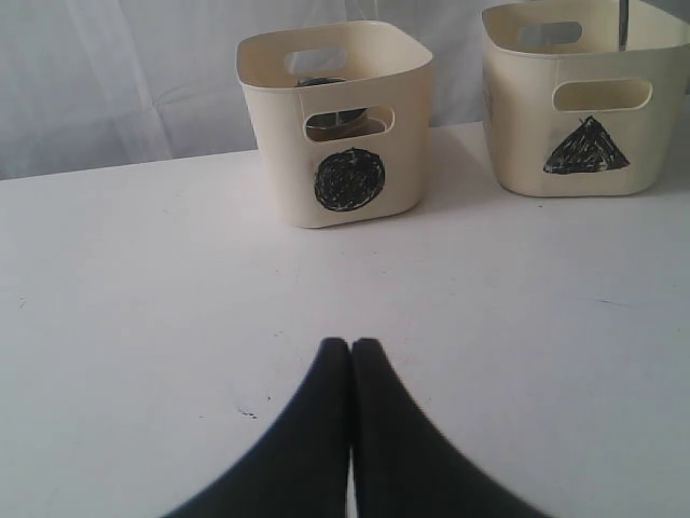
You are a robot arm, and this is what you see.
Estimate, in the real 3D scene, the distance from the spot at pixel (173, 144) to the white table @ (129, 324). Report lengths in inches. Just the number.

16.2

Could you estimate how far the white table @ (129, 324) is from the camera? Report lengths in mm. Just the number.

427

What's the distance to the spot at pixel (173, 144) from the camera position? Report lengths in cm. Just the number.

77.6

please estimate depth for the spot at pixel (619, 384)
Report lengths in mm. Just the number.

332

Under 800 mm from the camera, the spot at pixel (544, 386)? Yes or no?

Yes

